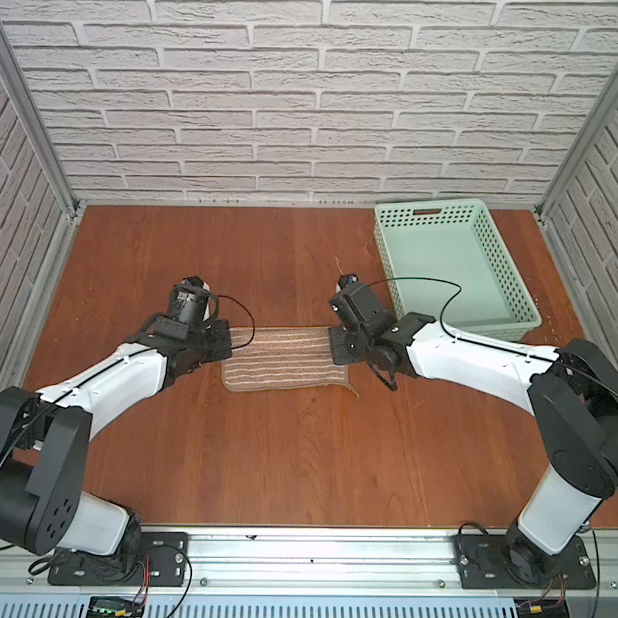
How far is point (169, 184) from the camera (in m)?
1.23
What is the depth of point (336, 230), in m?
1.18
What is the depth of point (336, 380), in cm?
94.2
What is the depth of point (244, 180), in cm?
121.7
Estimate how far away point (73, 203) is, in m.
1.25
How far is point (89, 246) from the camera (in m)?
1.16
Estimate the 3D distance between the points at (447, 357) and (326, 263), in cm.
54.5
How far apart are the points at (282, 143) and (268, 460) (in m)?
0.67
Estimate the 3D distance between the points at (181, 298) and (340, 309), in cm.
23.4
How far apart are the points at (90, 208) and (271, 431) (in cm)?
71.2
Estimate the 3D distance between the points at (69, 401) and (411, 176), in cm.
94.5
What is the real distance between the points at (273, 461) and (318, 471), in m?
0.08
